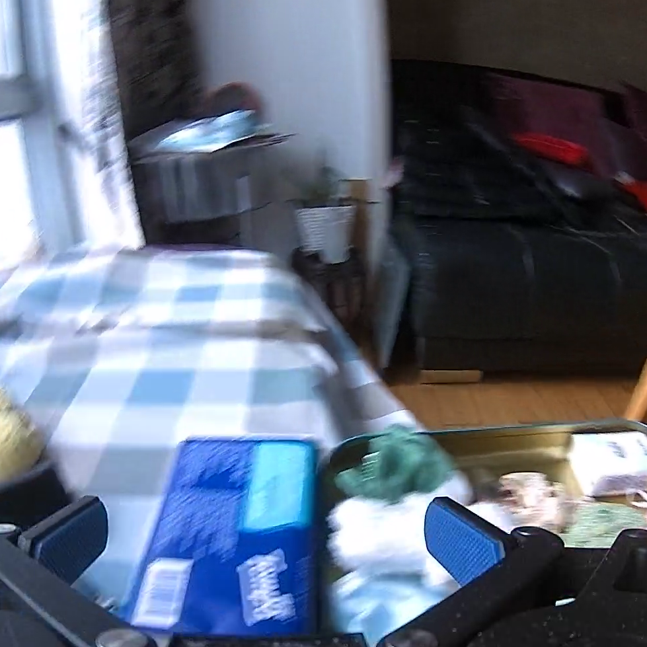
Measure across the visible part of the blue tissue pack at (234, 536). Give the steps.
Actual span ≈ 9.0 cm
Opposite edges: (153, 534), (319, 539)
Apparent span = √((319 − 153)² + (539 − 534)²) = 166 px
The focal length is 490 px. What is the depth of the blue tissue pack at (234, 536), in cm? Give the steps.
Distance from the camera = focal length × actual span / apparent span = 490 × 9.0 / 166 = 26.6 cm
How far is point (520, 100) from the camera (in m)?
1.697
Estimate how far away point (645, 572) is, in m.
0.066
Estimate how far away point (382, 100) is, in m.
1.056
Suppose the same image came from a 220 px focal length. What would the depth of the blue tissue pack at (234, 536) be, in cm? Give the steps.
Distance from the camera = focal length × actual span / apparent span = 220 × 9.0 / 166 = 11.9 cm
